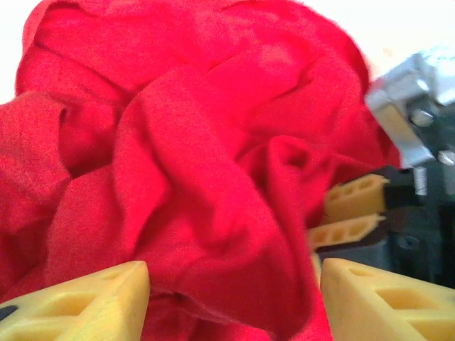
<question>Determine if the end effector, advanced 7 inches along its pointing direction, would still be short of the red cloth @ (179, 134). Answer yes or no.</question>
<answer>No</answer>
<question>Please report the left/right offset of the red cloth from the gripper. Give it in inches. Answer in a sentence.</question>
<answer>Lining my fingers up with the red cloth takes a sideways move of 1.1 inches left.</answer>
